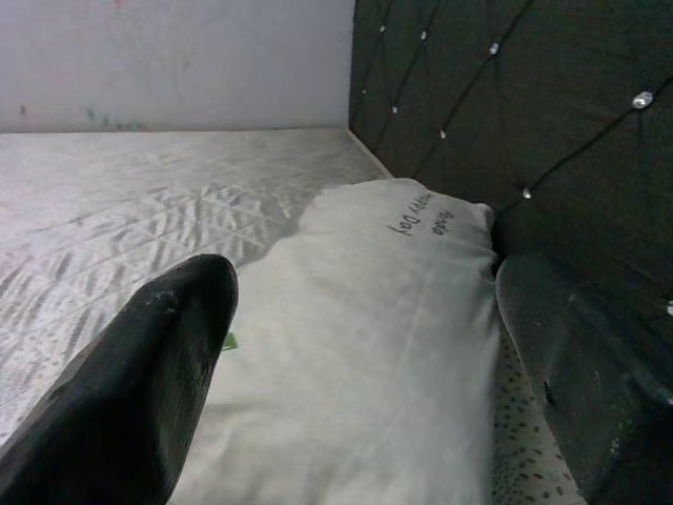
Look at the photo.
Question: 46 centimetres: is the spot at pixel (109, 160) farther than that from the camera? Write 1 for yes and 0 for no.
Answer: 1

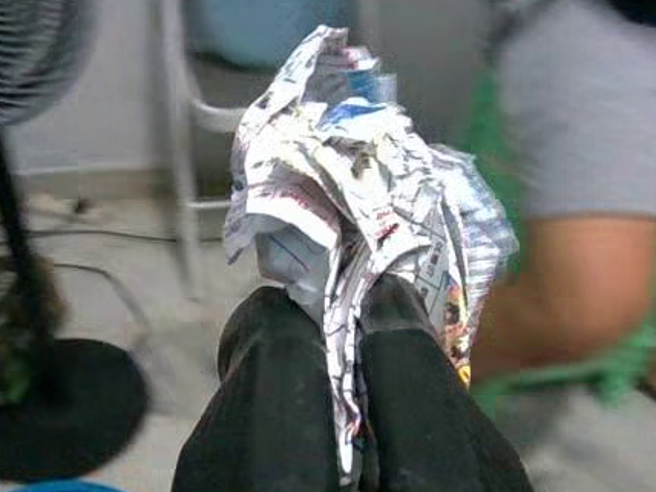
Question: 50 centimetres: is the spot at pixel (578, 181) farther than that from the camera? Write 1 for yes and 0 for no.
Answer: 1

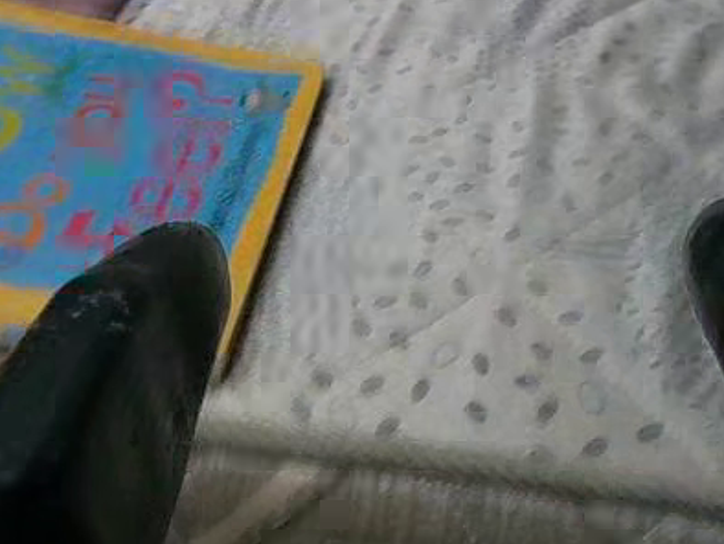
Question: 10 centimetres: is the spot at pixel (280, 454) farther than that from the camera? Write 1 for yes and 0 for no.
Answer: 1

